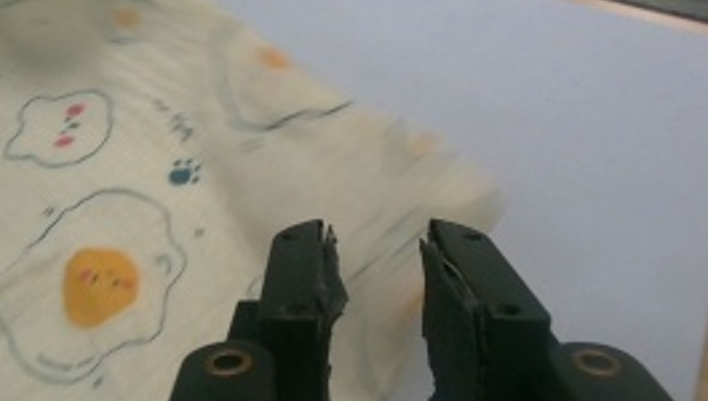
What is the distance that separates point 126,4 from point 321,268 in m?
0.258

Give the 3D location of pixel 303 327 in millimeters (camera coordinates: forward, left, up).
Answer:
(75, 7, -17)

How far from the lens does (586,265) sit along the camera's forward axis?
0.751 ft

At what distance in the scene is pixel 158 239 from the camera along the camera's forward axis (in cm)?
23.7

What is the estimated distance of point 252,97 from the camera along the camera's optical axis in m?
0.272

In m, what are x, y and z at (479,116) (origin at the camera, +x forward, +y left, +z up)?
(0.282, -0.059, 0.040)

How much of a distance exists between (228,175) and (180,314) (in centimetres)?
6.8

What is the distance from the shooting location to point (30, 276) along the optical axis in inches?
8.85

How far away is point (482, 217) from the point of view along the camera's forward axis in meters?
0.239

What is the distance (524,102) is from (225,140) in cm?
14.4

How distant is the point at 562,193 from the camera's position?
0.826 ft

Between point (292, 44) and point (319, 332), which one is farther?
point (292, 44)

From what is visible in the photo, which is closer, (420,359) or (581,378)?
(581,378)

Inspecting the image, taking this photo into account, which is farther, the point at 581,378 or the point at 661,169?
the point at 661,169

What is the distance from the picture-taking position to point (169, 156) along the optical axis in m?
0.268

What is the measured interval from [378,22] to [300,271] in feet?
0.875

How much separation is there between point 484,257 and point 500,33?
0.256m

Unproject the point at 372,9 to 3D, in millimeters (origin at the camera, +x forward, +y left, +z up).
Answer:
(338, -10, 108)

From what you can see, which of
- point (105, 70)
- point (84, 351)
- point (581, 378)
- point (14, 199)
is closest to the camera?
point (581, 378)

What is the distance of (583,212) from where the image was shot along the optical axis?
0.803ft

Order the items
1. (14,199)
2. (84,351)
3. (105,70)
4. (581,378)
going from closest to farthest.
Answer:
(581,378)
(84,351)
(14,199)
(105,70)

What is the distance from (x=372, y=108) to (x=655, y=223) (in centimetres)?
13.4

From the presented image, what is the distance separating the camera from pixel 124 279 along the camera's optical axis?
0.734 ft
